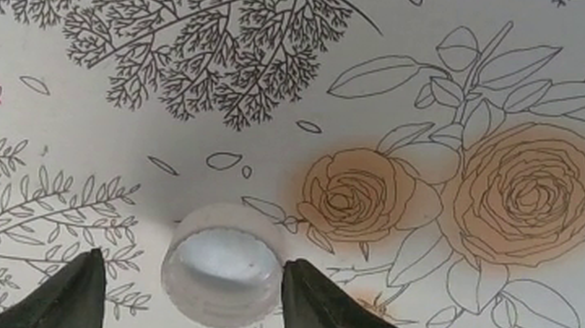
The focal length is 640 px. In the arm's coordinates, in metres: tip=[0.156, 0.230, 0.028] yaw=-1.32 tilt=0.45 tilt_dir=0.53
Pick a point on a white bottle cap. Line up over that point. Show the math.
White bottle cap: at (225, 265)
Where the gripper would land: (200, 241)
Offset right in the picture ≈ 0.007 m
Offset up in the picture ≈ -0.006 m
Picture right, in the arm's axes = (cos(yaw), sin(yaw)) = (cos(-1.32), sin(-1.32)) = (0.248, -0.969)
Picture up, in the arm's axes = (-sin(yaw), cos(yaw)) = (0.969, 0.248)
Move = offset right × picture right + offset up × picture up = 0.007 × (0.248, -0.969) + (-0.006) × (0.969, 0.248) = (-0.004, -0.008) m
Target = tip + move = (0.156, 0.230) + (-0.004, -0.008) = (0.152, 0.222) m
Distance to move = √((-0.004)² + (-0.008)²) = 0.009 m
Lined up to begin with (within 0.02 m)? 0.009 < 0.02, so yes
